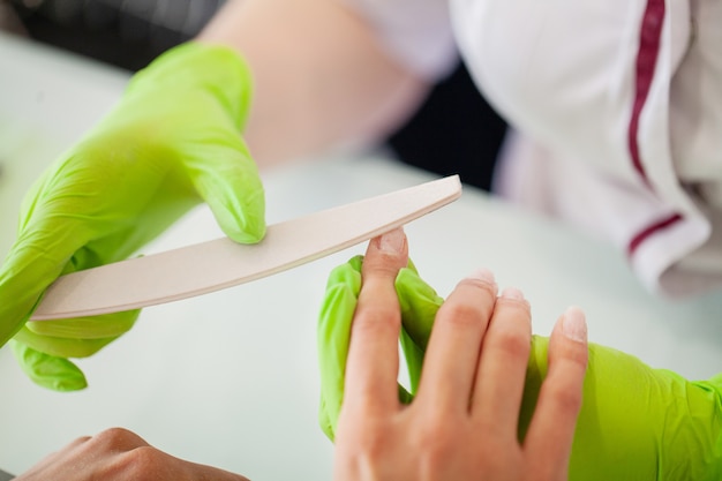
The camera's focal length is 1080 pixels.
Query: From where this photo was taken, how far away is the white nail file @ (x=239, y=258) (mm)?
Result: 402 mm.
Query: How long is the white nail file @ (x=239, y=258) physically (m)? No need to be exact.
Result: About 0.17 m.
